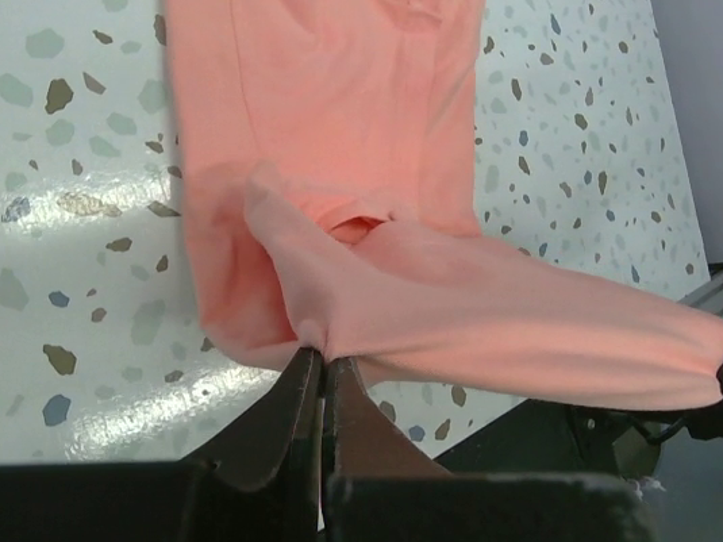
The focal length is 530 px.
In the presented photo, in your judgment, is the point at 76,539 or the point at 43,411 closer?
the point at 76,539

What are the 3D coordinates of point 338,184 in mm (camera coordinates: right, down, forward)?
(-15, -58, 352)

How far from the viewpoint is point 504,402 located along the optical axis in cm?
44.4

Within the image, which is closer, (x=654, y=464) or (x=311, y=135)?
(x=311, y=135)

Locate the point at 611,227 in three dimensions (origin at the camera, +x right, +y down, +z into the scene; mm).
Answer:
(262, -45, 552)

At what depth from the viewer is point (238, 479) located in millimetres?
64

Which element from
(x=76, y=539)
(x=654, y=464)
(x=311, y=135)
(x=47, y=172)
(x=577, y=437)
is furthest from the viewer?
(x=654, y=464)

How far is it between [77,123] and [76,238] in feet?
0.204

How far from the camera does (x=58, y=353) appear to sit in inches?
10.50

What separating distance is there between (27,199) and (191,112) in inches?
3.89

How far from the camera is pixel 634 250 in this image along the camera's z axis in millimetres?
572

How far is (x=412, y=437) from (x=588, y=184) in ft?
1.050

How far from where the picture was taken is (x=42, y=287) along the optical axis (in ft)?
0.869

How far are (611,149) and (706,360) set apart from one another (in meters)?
0.356

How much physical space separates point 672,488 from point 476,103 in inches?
18.25

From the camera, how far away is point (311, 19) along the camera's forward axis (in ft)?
1.151

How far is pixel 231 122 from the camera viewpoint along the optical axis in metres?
0.318

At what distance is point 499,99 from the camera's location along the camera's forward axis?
469mm

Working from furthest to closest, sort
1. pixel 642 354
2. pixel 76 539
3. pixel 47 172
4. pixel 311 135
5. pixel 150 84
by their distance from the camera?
1. pixel 311 135
2. pixel 150 84
3. pixel 47 172
4. pixel 642 354
5. pixel 76 539

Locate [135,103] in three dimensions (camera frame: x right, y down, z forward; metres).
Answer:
(-0.129, -0.095, 0.296)

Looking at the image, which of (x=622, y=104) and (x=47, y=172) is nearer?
(x=47, y=172)

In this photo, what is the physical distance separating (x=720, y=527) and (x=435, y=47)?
0.635 m

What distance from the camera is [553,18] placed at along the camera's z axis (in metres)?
0.522
